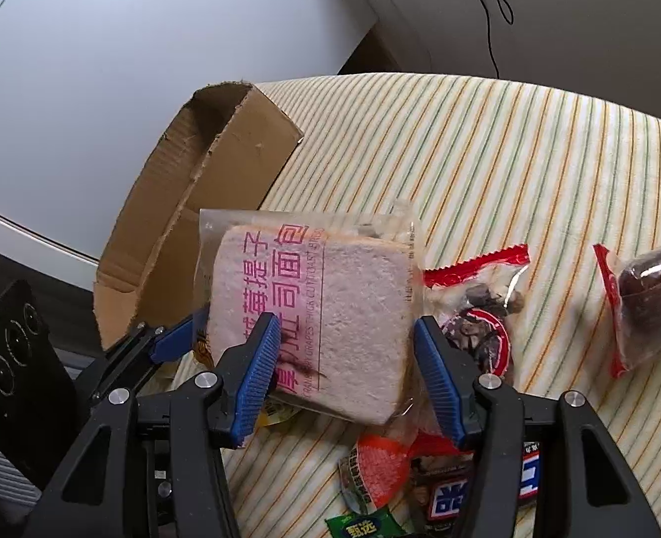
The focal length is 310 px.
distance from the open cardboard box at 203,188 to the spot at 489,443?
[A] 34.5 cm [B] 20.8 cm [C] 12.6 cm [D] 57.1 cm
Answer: [B]
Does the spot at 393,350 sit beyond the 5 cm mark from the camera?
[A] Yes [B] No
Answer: [A]
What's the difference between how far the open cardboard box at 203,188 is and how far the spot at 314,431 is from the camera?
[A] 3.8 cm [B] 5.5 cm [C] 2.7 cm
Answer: [A]
